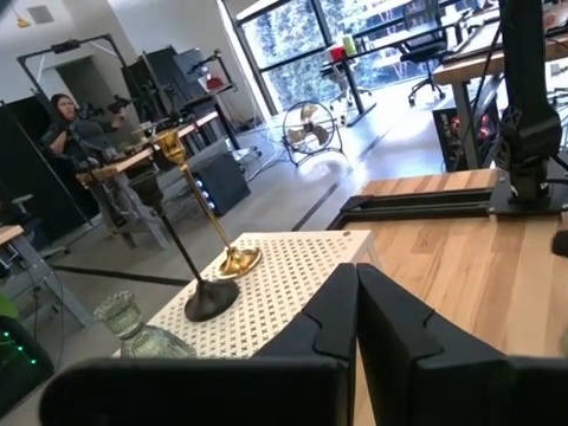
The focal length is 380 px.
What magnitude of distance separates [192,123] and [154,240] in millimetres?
1237

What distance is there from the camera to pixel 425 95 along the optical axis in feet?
15.059

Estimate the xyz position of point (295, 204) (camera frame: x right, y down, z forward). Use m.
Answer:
(0.108, -0.077, 3.381)

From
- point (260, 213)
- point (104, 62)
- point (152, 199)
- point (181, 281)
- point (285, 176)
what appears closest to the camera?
point (152, 199)

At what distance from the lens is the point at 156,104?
3879 mm

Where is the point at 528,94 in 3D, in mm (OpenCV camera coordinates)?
(348, -170, 512)

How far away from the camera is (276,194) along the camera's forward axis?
378.2 centimetres

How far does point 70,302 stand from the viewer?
294.9 cm

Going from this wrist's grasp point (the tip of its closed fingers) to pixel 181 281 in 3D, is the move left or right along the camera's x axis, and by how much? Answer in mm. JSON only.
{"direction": "left", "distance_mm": 782}

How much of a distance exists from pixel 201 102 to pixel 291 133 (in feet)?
3.280

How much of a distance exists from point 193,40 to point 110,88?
1207 mm

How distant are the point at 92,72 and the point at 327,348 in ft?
17.521

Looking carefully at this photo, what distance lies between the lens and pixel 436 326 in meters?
0.066

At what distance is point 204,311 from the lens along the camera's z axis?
466mm

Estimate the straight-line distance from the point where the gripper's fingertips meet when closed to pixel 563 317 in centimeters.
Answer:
47.2

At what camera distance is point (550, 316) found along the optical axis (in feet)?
1.457

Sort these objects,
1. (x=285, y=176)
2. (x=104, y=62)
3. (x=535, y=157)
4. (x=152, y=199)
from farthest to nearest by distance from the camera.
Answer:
(x=104, y=62), (x=285, y=176), (x=535, y=157), (x=152, y=199)

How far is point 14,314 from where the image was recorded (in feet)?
1.041

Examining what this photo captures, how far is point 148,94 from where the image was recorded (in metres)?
3.867

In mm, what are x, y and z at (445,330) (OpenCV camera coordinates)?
(28, 21, 64)

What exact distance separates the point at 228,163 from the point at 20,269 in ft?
6.070

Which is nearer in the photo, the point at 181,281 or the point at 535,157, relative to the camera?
the point at 535,157

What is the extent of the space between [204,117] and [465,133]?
270.9 cm

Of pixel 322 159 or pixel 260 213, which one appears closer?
pixel 260 213

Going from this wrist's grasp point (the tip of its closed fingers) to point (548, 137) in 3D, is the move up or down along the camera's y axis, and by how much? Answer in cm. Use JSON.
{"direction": "up", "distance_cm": 13.4}

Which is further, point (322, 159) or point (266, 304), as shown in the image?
point (322, 159)

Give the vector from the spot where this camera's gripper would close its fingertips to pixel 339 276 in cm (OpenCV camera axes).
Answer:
(-0.7, -0.4, -1.3)
